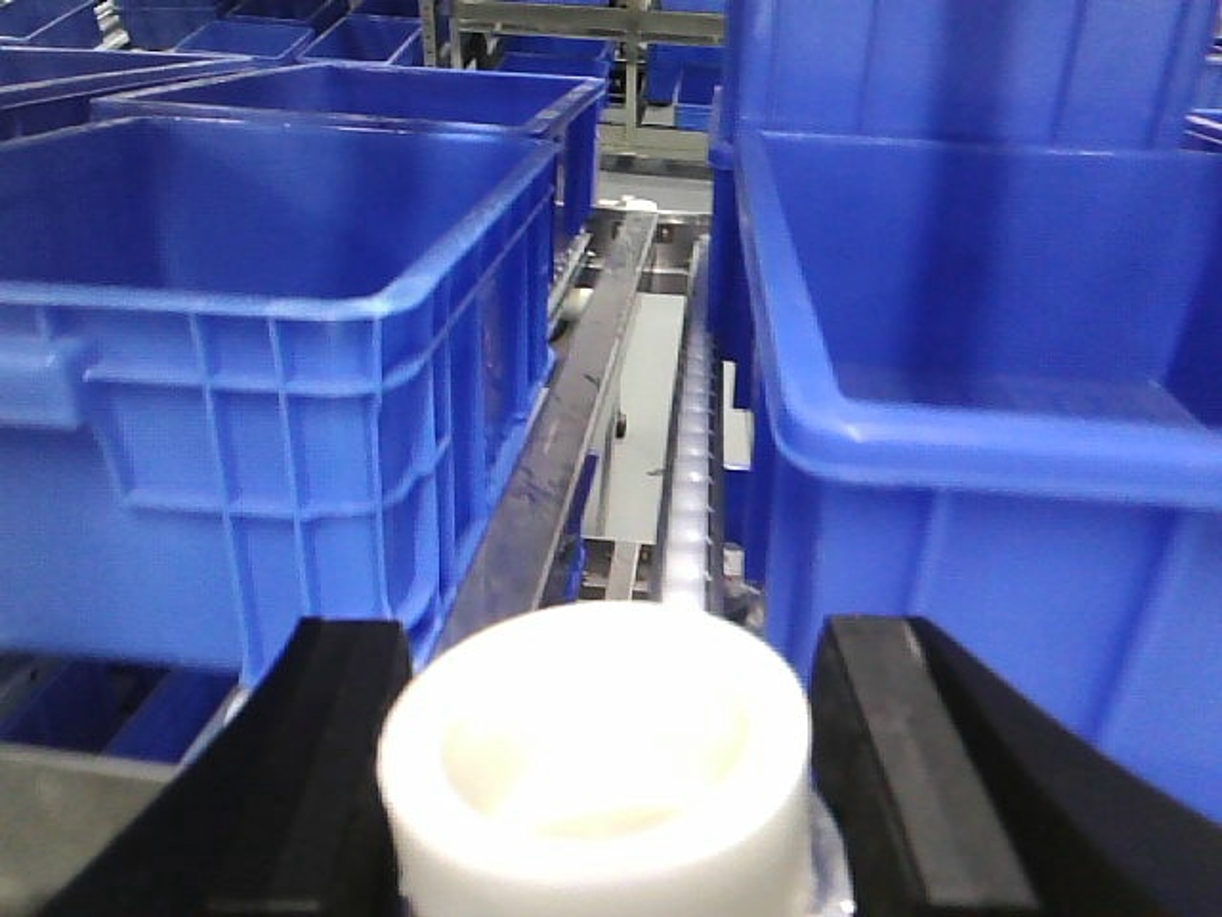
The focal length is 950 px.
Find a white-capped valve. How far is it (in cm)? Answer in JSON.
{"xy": [596, 774], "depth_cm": 9.7}
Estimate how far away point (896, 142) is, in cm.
65.5
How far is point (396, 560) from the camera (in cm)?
36.6
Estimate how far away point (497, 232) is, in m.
0.48
